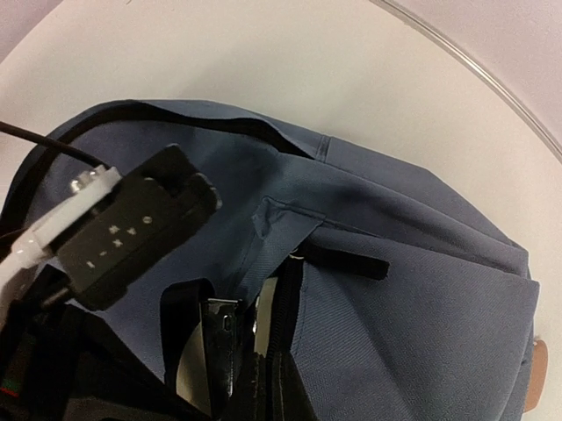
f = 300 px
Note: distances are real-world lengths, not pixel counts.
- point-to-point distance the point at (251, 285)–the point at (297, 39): 10.7 inches.
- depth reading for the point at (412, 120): 10.8 inches.
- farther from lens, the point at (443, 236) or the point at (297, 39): The point at (297, 39).
